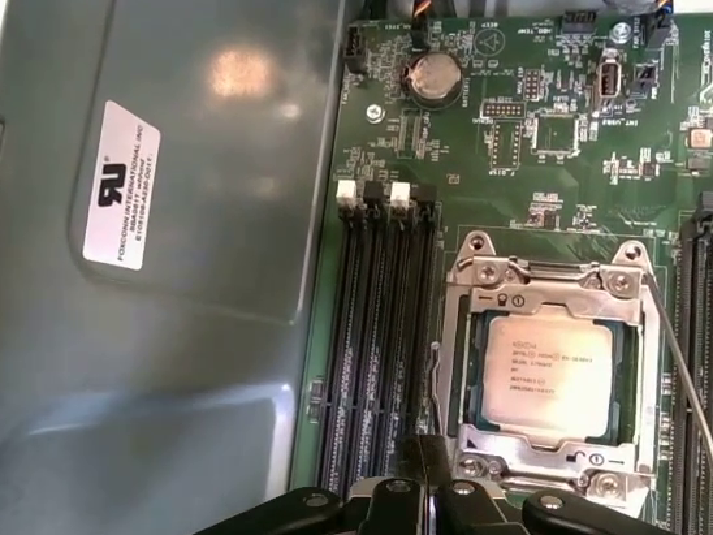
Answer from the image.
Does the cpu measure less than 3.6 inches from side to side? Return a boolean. true
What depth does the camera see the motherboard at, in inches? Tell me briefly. The motherboard sits about 7.8 inches away.
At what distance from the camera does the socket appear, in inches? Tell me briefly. Close to 7.2 inches.
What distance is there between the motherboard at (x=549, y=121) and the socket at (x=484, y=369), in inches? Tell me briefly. About 3.9 inches.
